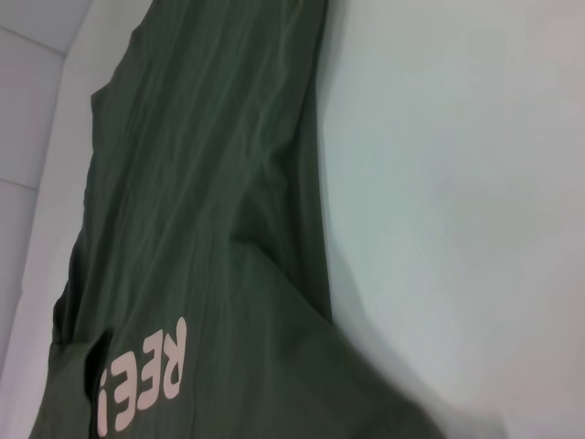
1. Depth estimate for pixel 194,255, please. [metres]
0.399 m
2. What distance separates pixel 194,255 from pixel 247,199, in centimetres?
8.6 cm
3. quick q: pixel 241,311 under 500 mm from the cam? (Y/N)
Y
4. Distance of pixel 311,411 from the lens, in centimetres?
24.8 cm
